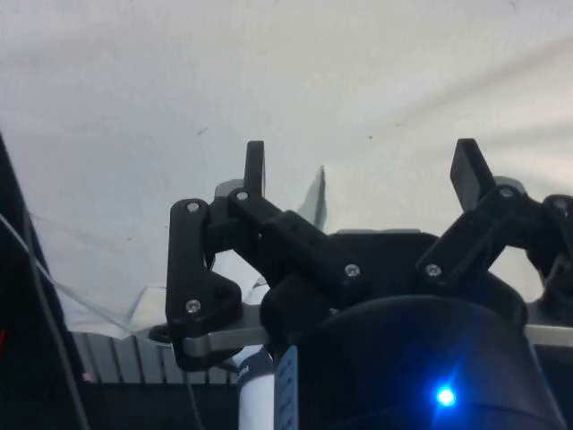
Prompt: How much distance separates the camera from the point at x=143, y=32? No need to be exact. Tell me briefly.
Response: The point at x=143, y=32 has a depth from the camera of 21 in.

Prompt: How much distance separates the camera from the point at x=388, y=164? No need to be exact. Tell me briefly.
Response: The point at x=388, y=164 has a depth from the camera of 26 in.

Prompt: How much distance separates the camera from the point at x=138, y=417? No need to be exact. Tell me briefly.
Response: The point at x=138, y=417 has a depth from the camera of 44 in.

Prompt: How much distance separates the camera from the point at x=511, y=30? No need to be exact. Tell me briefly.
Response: The point at x=511, y=30 has a depth from the camera of 22 in.

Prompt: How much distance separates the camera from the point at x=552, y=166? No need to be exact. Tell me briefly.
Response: The point at x=552, y=166 has a depth from the camera of 27 in.

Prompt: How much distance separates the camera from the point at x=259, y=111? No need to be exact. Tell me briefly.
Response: The point at x=259, y=111 has a depth from the camera of 24 in.

